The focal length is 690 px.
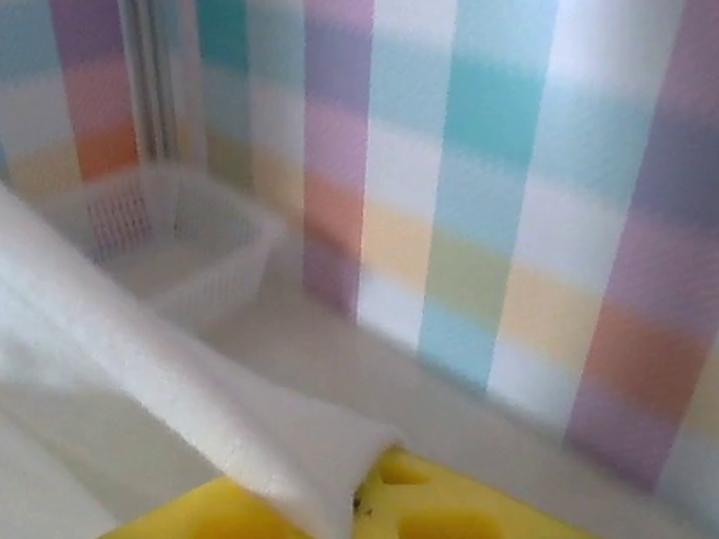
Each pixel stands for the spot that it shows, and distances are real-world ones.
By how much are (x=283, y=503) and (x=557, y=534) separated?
2.8 cm

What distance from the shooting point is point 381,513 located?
73 millimetres

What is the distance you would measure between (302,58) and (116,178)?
1.031 feet

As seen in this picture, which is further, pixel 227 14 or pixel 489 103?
pixel 227 14

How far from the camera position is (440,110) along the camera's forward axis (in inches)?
24.04

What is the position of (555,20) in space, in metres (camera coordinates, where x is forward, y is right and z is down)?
(0.507, 0.148, -0.188)

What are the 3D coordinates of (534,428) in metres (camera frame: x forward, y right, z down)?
(0.686, 0.171, 0.154)

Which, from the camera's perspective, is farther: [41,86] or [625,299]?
[41,86]

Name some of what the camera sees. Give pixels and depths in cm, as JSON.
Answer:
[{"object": "basket", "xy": [177, 243], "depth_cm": 91.6}]

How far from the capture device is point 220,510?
0.243 feet

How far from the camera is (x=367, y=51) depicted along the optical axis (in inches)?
25.00

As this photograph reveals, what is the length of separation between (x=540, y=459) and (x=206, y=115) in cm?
54.6

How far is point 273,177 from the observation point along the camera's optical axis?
2.639 ft

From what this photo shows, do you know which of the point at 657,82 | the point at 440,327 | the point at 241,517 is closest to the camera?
the point at 241,517

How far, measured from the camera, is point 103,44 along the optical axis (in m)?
0.796

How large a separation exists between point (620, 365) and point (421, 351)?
0.223 meters

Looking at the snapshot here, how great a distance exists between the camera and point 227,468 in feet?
0.255

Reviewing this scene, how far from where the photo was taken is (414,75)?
24.13 inches
